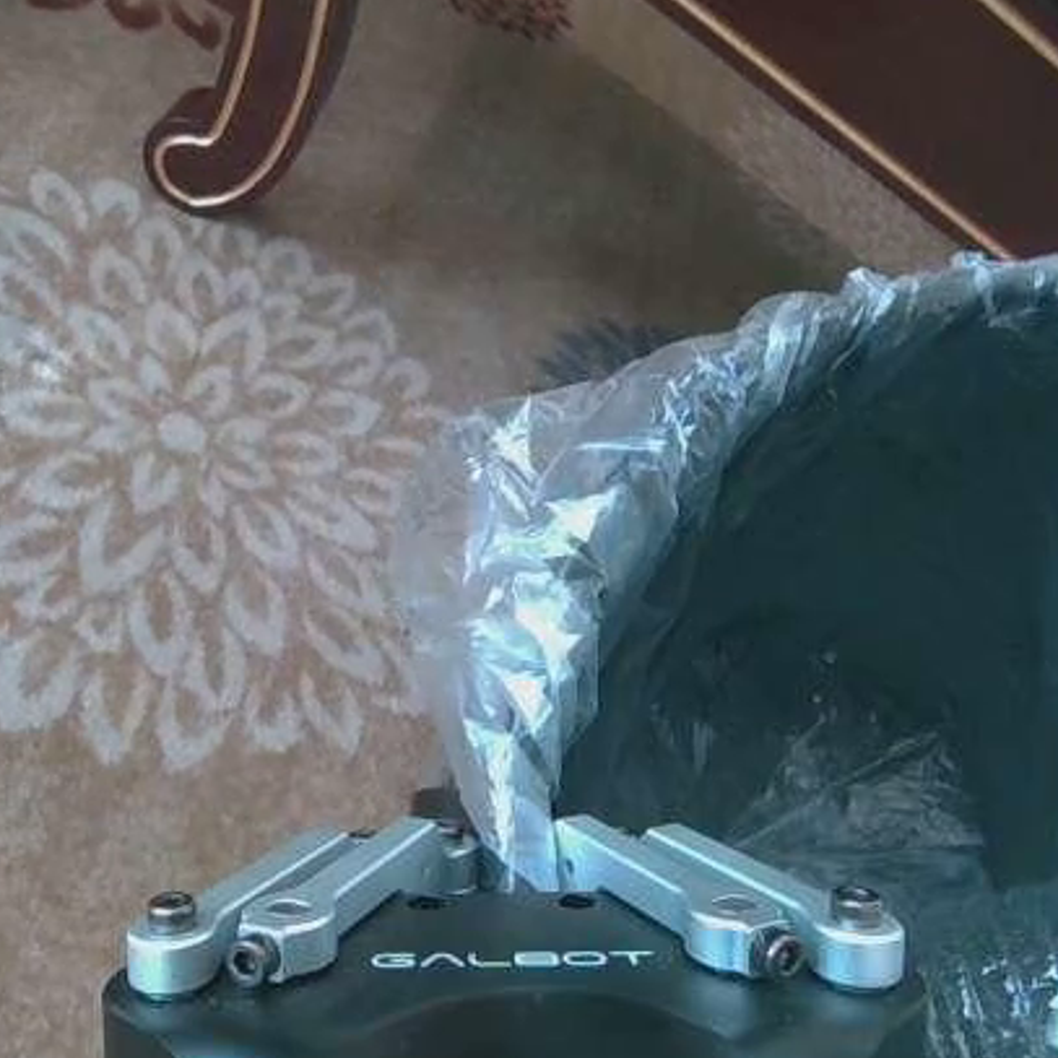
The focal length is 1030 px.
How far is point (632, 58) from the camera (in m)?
1.28
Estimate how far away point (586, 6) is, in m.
1.28
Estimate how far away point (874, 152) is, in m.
0.60
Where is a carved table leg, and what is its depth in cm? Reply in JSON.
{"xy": [227, 141], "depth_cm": 70.1}
